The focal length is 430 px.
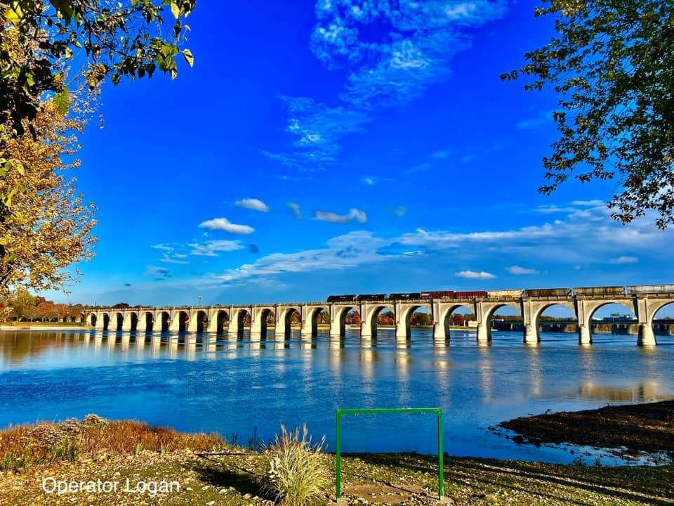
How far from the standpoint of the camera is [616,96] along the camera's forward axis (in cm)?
1175

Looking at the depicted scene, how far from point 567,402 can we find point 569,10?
73.1ft

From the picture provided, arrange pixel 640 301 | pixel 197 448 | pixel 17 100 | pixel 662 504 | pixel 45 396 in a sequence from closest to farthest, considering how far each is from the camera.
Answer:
pixel 17 100
pixel 662 504
pixel 197 448
pixel 45 396
pixel 640 301

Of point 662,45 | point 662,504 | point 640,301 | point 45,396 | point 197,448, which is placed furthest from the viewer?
point 640,301

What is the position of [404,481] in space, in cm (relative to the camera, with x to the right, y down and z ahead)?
(140, 473, 885)

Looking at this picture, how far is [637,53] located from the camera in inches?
424

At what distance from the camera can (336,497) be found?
760 centimetres

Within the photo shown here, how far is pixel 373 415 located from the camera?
2203cm

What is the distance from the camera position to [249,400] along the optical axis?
25.7 meters

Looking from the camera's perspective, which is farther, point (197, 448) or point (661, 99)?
point (197, 448)

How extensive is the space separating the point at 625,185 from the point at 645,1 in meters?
4.96

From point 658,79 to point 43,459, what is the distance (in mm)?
17922

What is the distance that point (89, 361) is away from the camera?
163 ft

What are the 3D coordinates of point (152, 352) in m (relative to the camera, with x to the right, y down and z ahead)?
(-28.02, 15.05, 64.81)

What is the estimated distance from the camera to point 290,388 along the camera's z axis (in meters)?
30.5

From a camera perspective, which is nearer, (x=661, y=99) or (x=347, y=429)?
(x=661, y=99)

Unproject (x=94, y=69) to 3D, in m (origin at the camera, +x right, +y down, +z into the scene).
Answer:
(-3.58, -2.71, 6.32)

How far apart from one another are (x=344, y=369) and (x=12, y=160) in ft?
132

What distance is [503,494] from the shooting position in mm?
8102

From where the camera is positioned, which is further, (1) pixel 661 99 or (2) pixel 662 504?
(1) pixel 661 99

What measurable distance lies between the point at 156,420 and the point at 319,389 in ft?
38.5

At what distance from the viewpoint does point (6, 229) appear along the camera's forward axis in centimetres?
1013

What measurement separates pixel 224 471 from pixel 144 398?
20.6 meters
